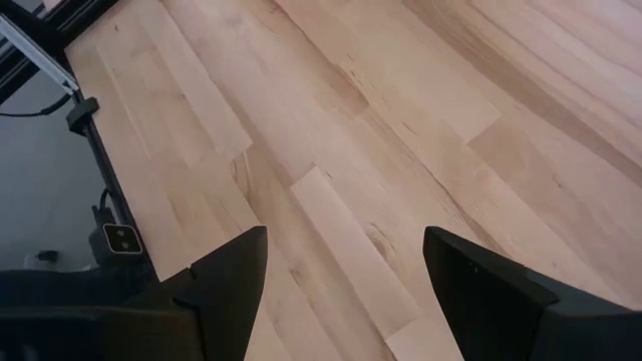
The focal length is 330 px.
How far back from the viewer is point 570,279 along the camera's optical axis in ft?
0.93

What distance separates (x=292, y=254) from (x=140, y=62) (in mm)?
400

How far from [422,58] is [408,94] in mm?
48

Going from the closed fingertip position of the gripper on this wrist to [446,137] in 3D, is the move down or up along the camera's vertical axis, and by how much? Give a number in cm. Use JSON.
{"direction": "up", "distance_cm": 6.6}

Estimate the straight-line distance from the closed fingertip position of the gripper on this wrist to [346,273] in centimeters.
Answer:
24.3

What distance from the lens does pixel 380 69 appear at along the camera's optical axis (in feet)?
1.27

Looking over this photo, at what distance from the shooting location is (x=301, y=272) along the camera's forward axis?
0.35 meters

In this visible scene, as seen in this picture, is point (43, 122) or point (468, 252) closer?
point (468, 252)

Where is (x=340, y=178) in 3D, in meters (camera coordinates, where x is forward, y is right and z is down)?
(0.367, 0.024, -0.004)

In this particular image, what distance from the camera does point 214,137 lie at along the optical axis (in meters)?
0.43

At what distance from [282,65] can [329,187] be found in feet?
0.59

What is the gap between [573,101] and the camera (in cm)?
31.7

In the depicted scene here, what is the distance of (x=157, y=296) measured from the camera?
0.06 metres

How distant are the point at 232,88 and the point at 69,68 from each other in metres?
0.34

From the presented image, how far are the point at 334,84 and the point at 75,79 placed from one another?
0.46m

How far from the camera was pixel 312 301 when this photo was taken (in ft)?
1.12

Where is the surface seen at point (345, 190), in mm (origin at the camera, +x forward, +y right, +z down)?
(362, 30, 8)

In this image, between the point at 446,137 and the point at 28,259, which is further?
the point at 28,259

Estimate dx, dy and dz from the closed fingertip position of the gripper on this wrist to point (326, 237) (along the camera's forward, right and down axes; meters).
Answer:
(0.245, -0.002, 0.041)

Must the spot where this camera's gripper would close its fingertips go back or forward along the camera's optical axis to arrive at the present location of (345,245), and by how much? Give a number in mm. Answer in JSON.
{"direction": "forward", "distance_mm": 237}

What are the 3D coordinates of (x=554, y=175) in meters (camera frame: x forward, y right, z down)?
(0.306, 0.223, -0.006)

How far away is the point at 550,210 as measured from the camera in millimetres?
300

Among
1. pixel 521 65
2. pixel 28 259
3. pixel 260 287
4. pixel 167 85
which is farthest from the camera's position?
pixel 28 259

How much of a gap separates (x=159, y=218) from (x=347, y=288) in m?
0.26

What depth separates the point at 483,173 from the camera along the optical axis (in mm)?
325

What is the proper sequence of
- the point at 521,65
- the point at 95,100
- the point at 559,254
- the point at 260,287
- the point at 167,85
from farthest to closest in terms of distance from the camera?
the point at 95,100 > the point at 167,85 > the point at 521,65 > the point at 559,254 > the point at 260,287

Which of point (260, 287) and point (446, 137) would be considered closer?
point (260, 287)
